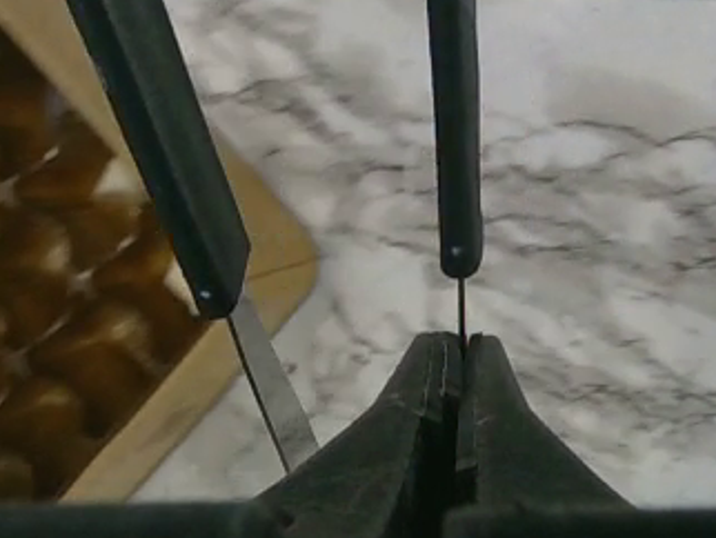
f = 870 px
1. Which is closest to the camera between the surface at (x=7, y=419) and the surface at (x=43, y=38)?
surface at (x=43, y=38)
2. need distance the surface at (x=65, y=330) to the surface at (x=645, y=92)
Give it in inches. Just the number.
9.0
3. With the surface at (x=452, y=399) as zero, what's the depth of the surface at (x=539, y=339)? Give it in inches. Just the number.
7.6
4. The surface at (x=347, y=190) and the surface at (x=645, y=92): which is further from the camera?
surface at (x=347, y=190)
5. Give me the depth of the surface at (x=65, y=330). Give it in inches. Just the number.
13.6
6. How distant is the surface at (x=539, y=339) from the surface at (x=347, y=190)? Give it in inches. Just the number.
3.5
